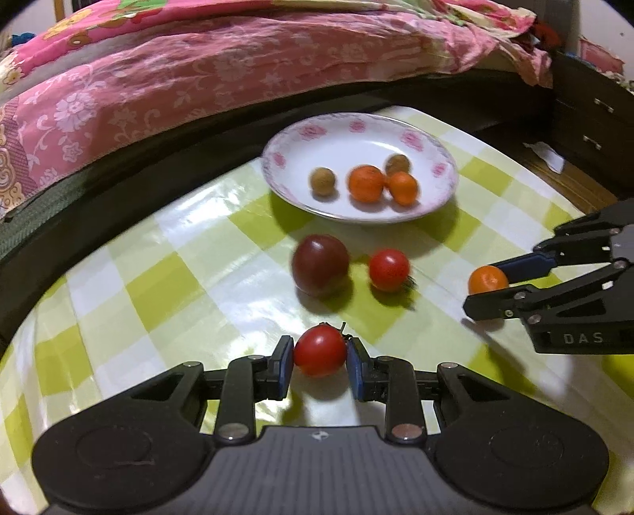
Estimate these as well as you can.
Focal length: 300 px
| the green-checked tablecloth seen at (158, 285)/the small red tomato seen at (320, 350) closer to camera | the small red tomato |
| the green-checked tablecloth seen at (158, 285) / the flowered plate seen at (300, 158) distance | 7.3 in |
| measured distance the small red tomato seen at (320, 350) to pixel (505, 304) | 4.2 in |
